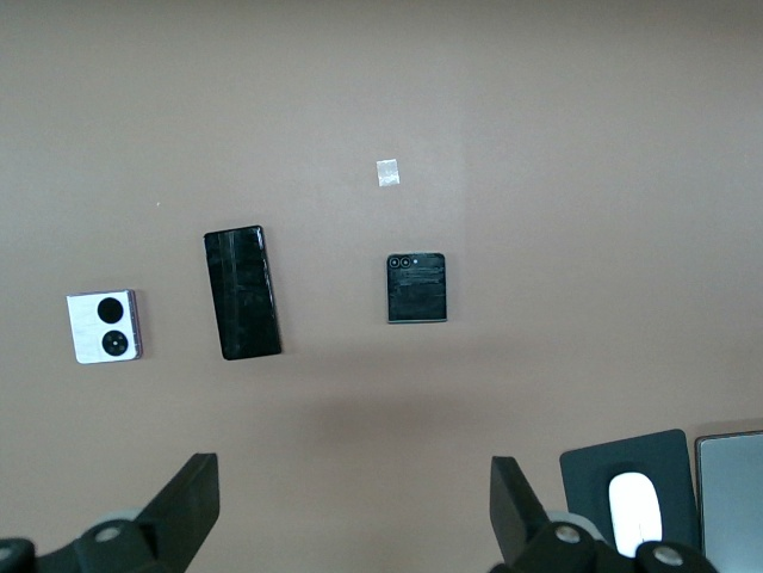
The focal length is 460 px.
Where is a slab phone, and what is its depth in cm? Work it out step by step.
Pixel: (242, 293)
Opposite edges: (232, 230), (253, 357)
Size in pixels = sqrt((253 - 232)^2 + (357 - 230)^2) = 129 px
True size: about 15.6 cm
Distance from the camera = focal length * true size / size in pixels = 460 * 15.6 / 129 = 55.6 cm
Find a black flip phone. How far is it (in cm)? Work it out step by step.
Pixel: (416, 287)
Opposite edges: (416, 253), (416, 322)
Size in pixels = 322 - 253 = 69 px
True size: about 8.4 cm
Distance from the camera = focal length * true size / size in pixels = 460 * 8.4 / 69 = 56.0 cm
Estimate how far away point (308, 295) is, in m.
0.566
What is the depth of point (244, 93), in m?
0.543
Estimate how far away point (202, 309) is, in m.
0.567
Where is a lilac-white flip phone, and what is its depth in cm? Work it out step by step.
Pixel: (106, 326)
Opposite edges: (100, 292), (107, 362)
Size in pixels = sqrt((107 - 100)^2 + (362 - 292)^2) = 70 px
True size: about 8.5 cm
Distance from the camera = focal length * true size / size in pixels = 460 * 8.5 / 70 = 55.9 cm
